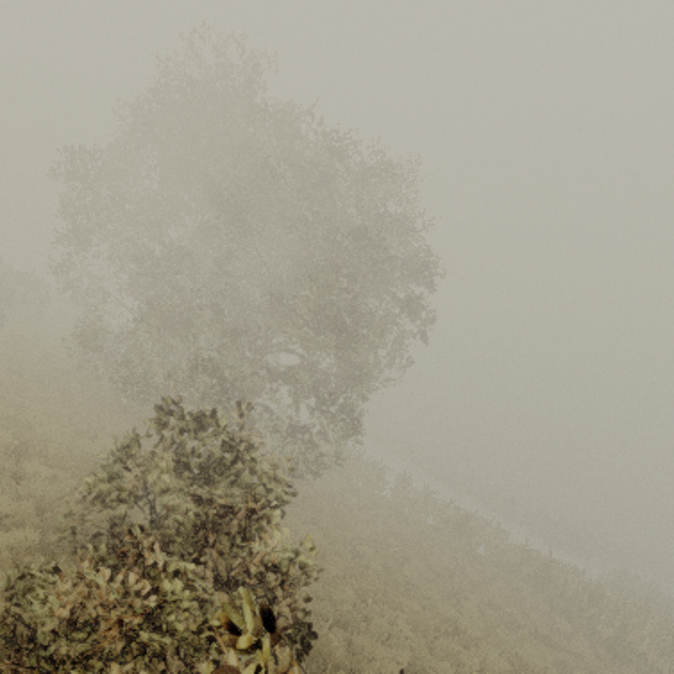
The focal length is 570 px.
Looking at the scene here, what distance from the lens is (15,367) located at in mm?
18898

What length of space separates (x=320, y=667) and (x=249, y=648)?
348 inches

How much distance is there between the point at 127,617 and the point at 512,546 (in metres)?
25.3

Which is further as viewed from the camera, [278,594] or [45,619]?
[278,594]

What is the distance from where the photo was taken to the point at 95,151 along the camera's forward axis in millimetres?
23845

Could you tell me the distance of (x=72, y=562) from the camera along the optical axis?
28.8 feet

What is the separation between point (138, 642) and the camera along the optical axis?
4.84 m

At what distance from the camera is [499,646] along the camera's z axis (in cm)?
1486

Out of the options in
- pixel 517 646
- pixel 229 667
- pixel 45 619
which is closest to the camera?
pixel 229 667

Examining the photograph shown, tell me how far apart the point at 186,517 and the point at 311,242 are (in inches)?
501

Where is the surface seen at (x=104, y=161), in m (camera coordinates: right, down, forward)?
(-9.91, -7.33, 24.00)

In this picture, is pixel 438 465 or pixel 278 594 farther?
pixel 438 465

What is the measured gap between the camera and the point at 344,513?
66.7 feet

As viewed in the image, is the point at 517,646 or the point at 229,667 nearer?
the point at 229,667

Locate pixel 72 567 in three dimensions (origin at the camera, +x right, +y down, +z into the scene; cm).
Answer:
(-400, 349, 799)

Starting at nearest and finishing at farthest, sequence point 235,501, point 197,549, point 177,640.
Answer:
1. point 177,640
2. point 197,549
3. point 235,501

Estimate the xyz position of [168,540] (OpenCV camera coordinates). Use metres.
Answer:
(-2.18, 2.65, 7.01)

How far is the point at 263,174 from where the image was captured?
18.2 meters

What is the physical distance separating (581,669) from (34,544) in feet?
53.1

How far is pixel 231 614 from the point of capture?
2282mm

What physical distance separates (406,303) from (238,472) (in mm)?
10700

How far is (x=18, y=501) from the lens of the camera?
32.8 feet
